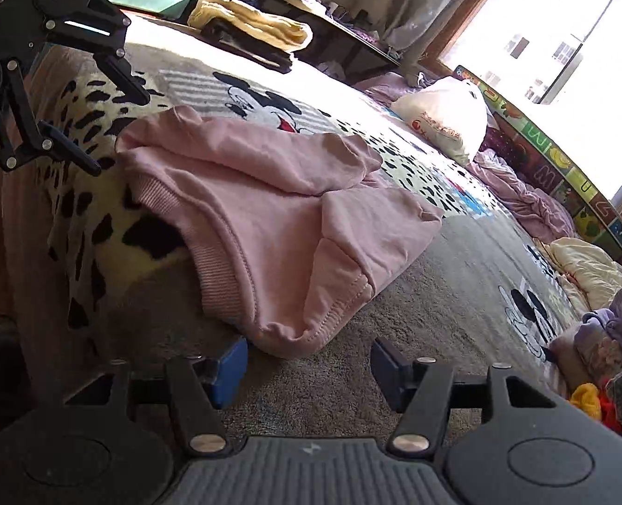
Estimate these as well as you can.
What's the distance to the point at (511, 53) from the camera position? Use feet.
5.1 ft
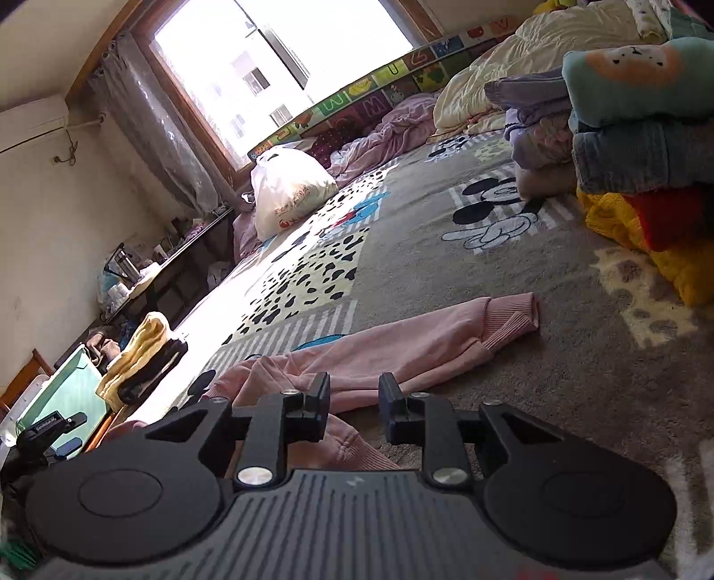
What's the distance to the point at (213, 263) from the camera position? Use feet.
7.5 ft
